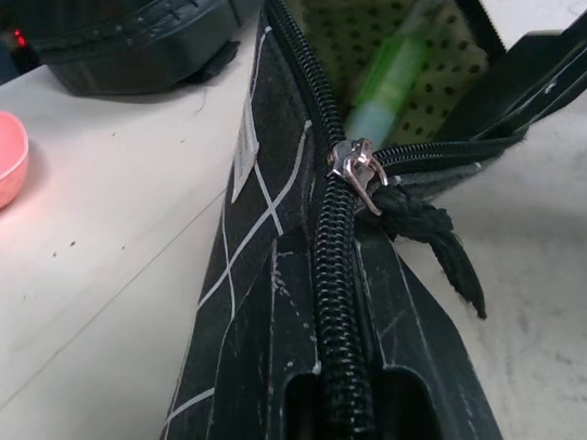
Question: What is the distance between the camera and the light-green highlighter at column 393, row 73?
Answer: 15.6 centimeters.

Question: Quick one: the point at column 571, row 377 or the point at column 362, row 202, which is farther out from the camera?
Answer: The point at column 571, row 377.

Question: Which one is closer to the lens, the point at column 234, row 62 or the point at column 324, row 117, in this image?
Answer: The point at column 324, row 117.

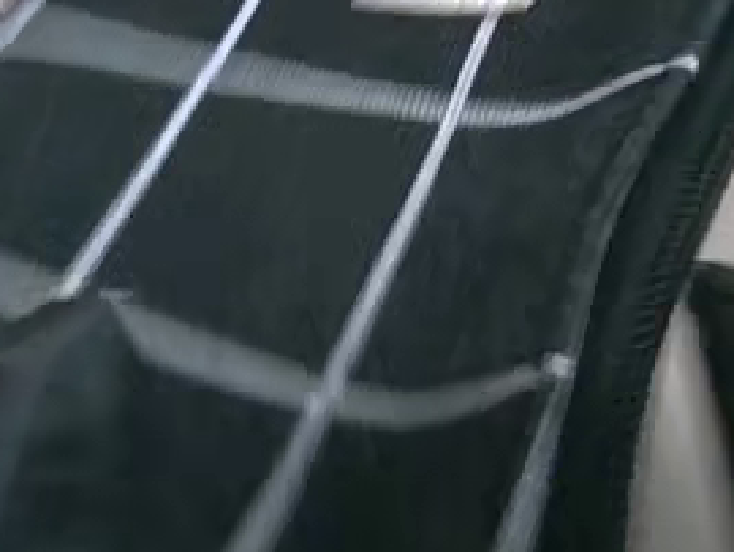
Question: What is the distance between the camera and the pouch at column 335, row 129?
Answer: 12.5 centimeters.

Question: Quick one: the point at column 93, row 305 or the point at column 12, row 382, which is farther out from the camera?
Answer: The point at column 93, row 305.

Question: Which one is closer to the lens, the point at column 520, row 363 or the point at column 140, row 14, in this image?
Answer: The point at column 520, row 363.

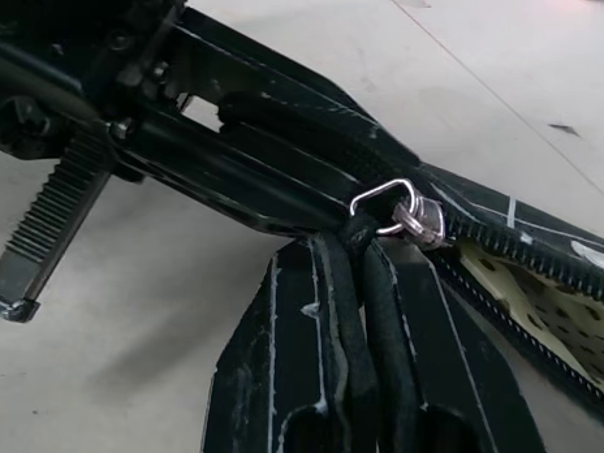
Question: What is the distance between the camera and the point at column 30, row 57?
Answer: 8.4 centimeters.

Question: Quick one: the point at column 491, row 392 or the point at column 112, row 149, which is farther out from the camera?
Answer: The point at column 112, row 149.

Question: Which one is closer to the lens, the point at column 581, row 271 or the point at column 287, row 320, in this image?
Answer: The point at column 287, row 320.

